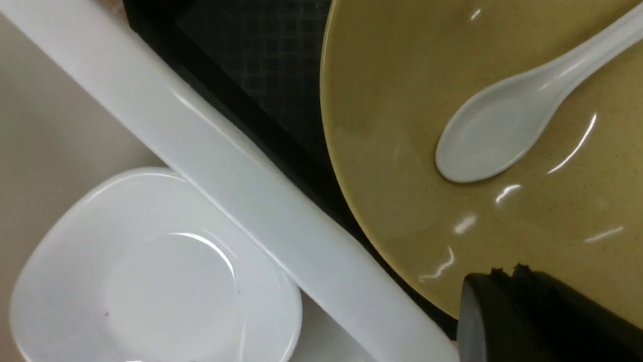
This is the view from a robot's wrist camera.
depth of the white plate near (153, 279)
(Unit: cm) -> 25.3 centimetres
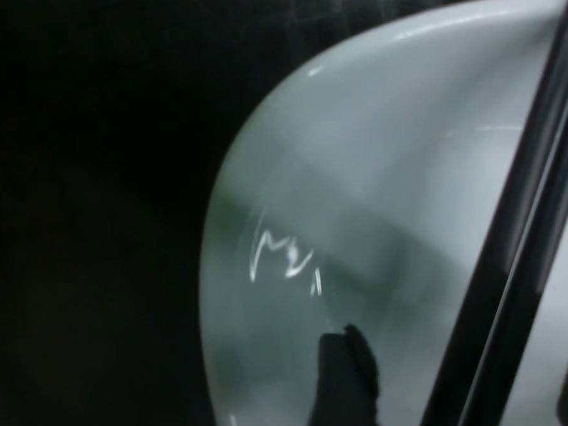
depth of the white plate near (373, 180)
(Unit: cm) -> 14.6 centimetres
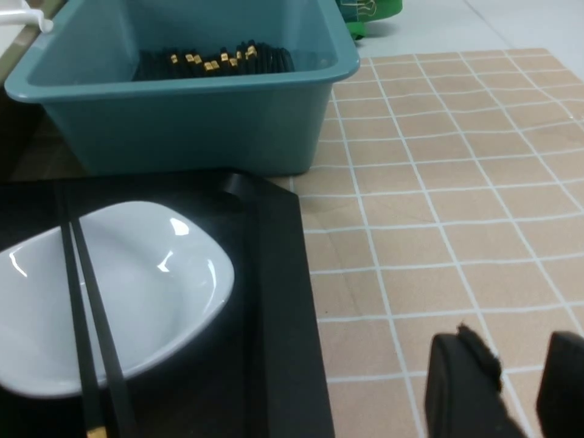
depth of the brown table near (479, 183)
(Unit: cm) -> 42.3 centimetres
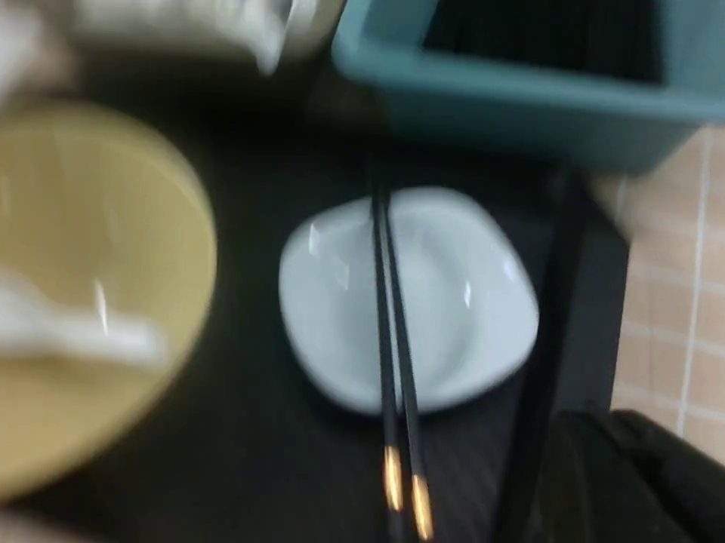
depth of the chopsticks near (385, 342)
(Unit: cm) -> 35.6 centimetres
